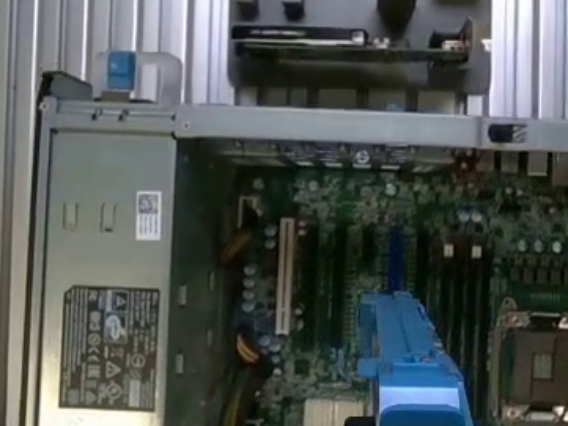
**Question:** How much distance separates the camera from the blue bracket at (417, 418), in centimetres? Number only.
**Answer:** 11.1

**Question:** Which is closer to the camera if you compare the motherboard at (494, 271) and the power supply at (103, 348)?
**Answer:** power supply

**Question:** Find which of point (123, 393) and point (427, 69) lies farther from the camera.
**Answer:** point (427, 69)

